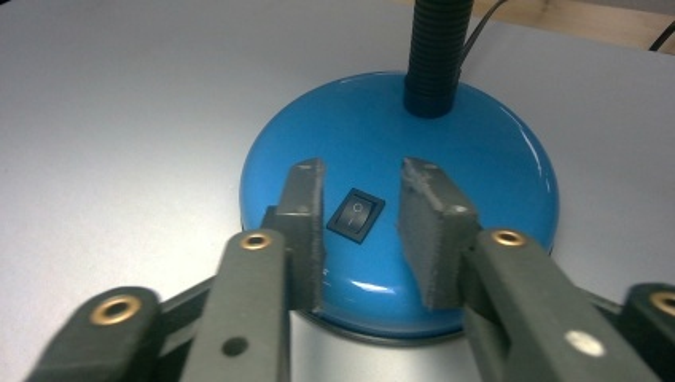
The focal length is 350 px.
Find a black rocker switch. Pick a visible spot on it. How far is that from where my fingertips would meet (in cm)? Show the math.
Where the fingertips would meet: at (364, 210), depth ≈ 11.2 cm
Black rocker switch: at (352, 220), depth ≈ 13.2 cm
Forward = object depth - fingertip depth = 13.2 - 11.2 = 2.0 cm
Right of the fingertips ≈ -0.3 cm
Down from the fingertips ≈ 0.5 cm
Total distance = sqrt(forward^2 + right^2 + down^2) = sqrt(2.0^2 + (-0.3)^2 + 0.5^2) = 2.1 cm
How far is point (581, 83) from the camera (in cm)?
21.0
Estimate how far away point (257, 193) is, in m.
0.146
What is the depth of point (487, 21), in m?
0.255
